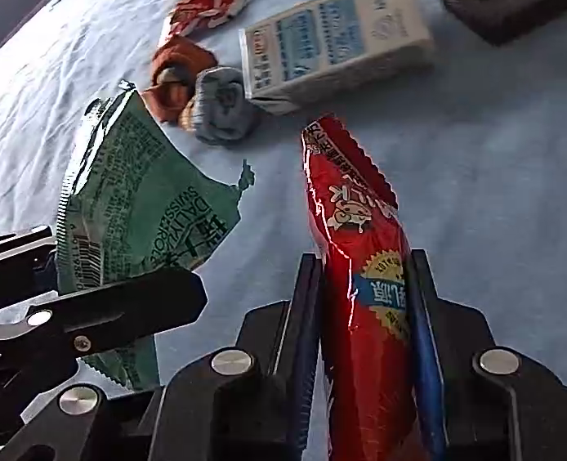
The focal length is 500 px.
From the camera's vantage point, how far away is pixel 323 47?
268 mm

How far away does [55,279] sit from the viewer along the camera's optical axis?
0.578 ft

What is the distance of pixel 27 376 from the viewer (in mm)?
116

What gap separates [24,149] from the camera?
1.922 feet

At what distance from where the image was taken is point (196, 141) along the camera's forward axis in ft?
1.151

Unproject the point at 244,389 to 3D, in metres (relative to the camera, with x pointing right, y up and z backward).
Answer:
(-0.007, -0.027, -0.083)

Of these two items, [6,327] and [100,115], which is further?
[100,115]

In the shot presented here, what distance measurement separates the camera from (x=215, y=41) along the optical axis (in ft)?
1.501

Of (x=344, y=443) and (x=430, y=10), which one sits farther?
(x=430, y=10)

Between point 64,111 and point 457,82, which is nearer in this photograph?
point 457,82

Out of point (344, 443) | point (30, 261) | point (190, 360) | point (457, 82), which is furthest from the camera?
point (457, 82)

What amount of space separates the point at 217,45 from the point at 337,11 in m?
0.211

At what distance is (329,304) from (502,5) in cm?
23.3

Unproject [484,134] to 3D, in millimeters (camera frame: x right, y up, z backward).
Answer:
(97, 45, -226)

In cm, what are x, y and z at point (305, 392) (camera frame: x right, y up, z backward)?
(0.3, -3.0, -8.9)

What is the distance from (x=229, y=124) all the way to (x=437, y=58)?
13.7 cm

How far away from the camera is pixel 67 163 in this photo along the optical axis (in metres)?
0.470

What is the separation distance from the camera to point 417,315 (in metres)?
0.099

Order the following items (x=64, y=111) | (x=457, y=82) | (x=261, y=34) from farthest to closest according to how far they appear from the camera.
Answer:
(x=64, y=111), (x=261, y=34), (x=457, y=82)

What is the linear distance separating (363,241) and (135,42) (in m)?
0.598

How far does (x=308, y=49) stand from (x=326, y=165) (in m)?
0.161

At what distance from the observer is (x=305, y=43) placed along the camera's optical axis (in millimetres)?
274

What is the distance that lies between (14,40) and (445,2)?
1619 mm
